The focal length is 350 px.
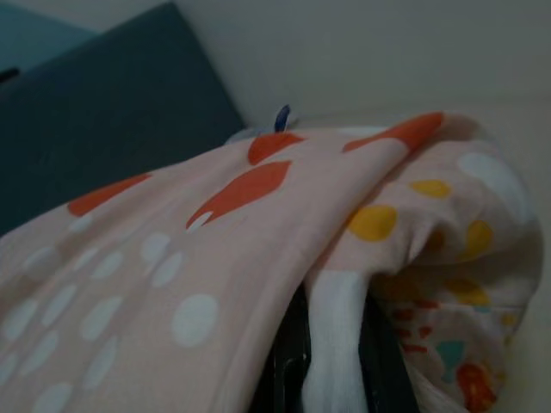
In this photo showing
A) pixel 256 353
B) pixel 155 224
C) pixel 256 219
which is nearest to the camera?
pixel 256 353

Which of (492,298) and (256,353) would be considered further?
(492,298)

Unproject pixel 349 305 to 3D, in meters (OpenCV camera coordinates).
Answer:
(0.015, 0.021, 0.071)

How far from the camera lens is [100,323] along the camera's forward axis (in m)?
0.11

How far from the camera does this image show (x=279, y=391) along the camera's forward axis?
0.06 meters

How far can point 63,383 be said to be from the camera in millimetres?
101

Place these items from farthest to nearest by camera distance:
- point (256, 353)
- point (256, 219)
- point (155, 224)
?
point (155, 224) > point (256, 219) > point (256, 353)

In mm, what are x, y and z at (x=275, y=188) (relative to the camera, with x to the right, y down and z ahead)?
(0, -5, 113)

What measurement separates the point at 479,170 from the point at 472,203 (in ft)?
0.05

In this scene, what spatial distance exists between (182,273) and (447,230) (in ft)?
0.23

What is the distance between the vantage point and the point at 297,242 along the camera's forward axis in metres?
0.08

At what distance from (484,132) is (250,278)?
104 mm

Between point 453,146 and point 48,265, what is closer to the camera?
point 453,146

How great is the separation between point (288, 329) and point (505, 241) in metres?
0.07

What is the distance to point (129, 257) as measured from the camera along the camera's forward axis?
0.14 metres

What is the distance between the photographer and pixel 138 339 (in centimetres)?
8.5

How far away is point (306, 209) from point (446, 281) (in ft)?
0.17

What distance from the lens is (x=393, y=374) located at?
0.06m

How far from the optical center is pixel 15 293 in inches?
6.29

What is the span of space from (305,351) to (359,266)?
0.070 ft

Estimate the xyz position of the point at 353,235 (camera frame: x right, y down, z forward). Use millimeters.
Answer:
(18, 8, 82)

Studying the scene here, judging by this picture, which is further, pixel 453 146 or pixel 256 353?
pixel 453 146

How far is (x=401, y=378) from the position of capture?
0.209 ft
